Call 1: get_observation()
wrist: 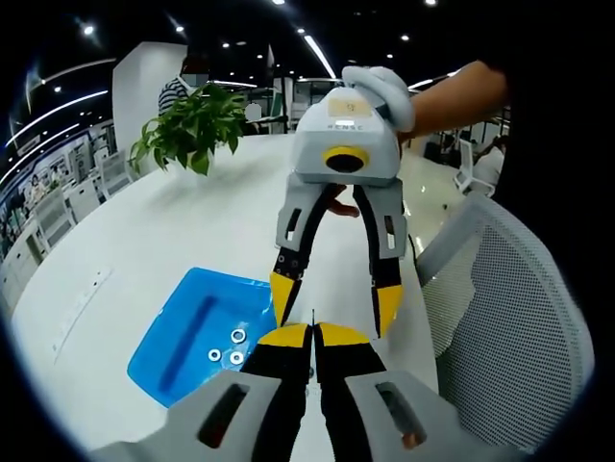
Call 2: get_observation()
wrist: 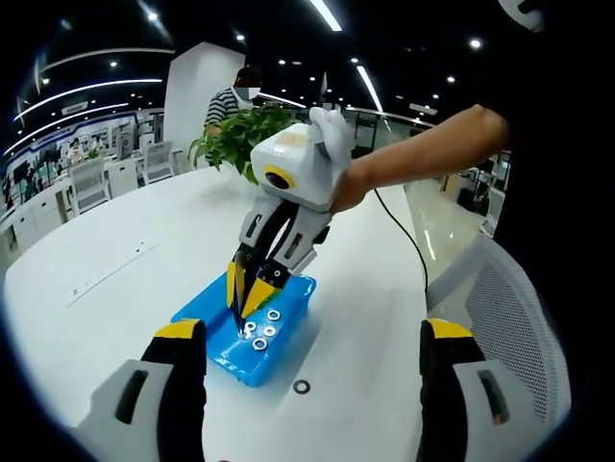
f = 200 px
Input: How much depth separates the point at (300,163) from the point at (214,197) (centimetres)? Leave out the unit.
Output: 54
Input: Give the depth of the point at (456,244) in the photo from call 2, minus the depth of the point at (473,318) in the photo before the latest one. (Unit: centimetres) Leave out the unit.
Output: 205
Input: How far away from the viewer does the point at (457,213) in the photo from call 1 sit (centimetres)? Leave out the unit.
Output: 26
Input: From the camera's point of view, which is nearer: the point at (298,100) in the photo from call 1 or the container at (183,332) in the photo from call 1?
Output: container at (183,332) in the photo from call 1
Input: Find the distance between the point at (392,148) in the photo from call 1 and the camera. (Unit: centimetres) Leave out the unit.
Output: 11
